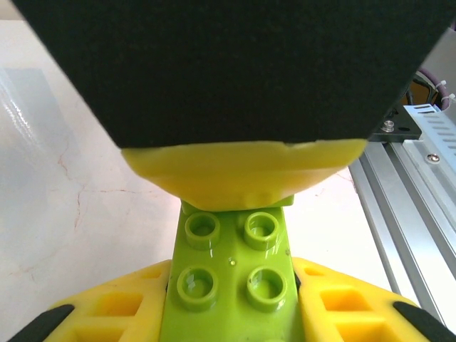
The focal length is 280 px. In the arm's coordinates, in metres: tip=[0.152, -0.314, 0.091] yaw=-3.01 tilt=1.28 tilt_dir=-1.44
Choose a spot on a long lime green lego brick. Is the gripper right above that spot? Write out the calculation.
Long lime green lego brick: pixel (211, 306)
Going straight down, the gripper lands at: (233, 274)
Error right in the picture ≈ -0.005 m
Error up in the picture ≈ -0.020 m
Picture right, in the arm's axes = (cos(yaw), sin(yaw)) = (cos(-3.01), sin(-3.01)) = (-0.991, -0.131)
Picture up, in the arm's axes = (-sin(yaw), cos(yaw)) = (0.131, -0.991)
Move = error right × picture right + error up × picture up = -0.005 × (-0.991, -0.131) + (-0.020) × (0.131, -0.991) = (0.002, 0.020) m
Goal = tip + move = (0.152, -0.314) + (0.002, 0.020) = (0.154, -0.294) m
Distance to move = √(0.002² + 0.020²) = 0.02010 m
Lined up (within 0.02 m)? 0.02010 ≥ 0.02, so no
